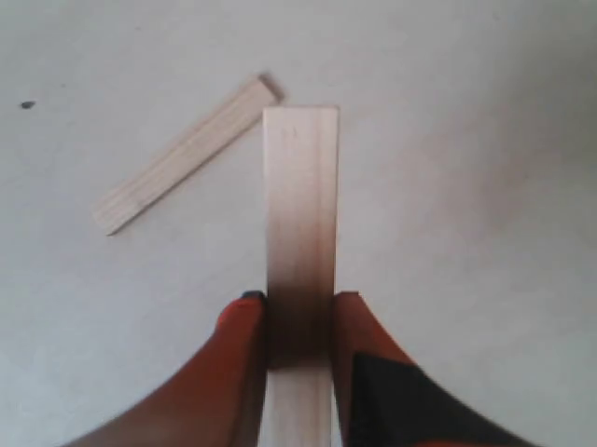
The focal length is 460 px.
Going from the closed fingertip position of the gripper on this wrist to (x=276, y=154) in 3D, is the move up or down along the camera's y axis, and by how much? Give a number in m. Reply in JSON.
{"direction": "up", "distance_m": 0.042}

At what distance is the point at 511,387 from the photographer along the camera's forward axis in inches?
8.61

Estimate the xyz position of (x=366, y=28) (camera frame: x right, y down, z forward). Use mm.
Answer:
(35, -88, 232)

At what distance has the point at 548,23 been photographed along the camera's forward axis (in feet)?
0.749

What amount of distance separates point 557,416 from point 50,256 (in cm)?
25.6

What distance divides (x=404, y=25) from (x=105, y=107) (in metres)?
0.156

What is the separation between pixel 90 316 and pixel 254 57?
0.153m

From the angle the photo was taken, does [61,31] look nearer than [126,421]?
No

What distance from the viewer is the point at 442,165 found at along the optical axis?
0.227 metres

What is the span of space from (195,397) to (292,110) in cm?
5.9

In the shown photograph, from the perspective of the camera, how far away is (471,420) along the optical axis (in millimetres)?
62

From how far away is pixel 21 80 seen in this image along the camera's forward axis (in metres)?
0.238

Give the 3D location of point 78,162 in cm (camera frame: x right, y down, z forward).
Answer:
(-11.0, -2.0, 23.4)

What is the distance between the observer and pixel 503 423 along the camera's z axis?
21.8 centimetres

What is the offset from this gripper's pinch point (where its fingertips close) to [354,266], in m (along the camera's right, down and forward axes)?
(0.027, 0.000, 0.105)

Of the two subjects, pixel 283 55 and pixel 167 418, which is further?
pixel 283 55

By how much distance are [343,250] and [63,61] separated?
172mm

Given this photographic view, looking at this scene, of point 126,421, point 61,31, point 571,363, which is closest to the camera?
point 126,421

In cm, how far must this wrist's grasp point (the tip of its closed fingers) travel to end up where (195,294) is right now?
12.0

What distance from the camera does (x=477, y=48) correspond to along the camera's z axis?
0.229m

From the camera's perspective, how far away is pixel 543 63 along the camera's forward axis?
0.227 m

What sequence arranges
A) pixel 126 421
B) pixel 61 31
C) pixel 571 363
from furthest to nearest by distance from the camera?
pixel 61 31 > pixel 571 363 > pixel 126 421

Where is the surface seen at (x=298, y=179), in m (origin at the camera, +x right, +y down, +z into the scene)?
(0.000, -0.005, 0.101)

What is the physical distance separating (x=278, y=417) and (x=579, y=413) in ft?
0.702

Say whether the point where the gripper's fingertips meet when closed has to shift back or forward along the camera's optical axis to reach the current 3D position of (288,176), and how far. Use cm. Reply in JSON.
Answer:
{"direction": "back", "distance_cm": 1.9}

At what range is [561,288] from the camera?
22.1 cm

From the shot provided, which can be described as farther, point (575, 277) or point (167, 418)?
point (575, 277)
